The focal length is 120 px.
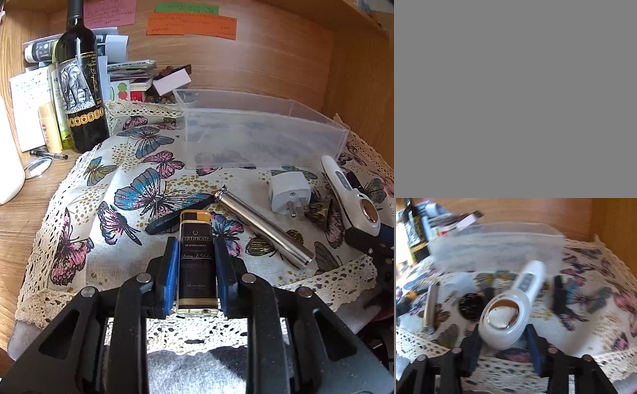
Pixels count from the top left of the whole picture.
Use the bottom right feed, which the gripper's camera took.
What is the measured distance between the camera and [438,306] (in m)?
0.149

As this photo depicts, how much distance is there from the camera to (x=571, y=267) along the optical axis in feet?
0.788

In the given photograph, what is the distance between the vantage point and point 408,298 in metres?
0.138

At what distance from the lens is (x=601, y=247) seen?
0.292 m

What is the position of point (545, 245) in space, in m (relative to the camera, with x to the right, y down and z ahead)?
(0.050, -0.083, 0.185)

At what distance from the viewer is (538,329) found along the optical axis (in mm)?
128

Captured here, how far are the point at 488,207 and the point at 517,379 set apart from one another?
490mm

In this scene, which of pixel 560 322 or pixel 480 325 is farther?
pixel 560 322

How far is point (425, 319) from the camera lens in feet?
0.374

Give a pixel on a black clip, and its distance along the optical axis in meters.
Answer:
(559, 293), 0.149 meters

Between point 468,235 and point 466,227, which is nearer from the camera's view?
point 468,235

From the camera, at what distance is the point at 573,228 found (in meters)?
0.378

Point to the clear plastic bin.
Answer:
(495, 251)

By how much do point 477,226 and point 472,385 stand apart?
1.168 ft

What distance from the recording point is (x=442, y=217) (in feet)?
0.895

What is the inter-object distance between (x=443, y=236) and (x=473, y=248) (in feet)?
0.380

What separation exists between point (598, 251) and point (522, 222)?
288 millimetres

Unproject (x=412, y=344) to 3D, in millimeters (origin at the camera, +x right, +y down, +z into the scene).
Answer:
(-122, 59, 94)

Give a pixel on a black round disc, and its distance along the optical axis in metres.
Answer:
(470, 305), 0.129 metres

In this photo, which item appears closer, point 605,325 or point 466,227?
point 605,325
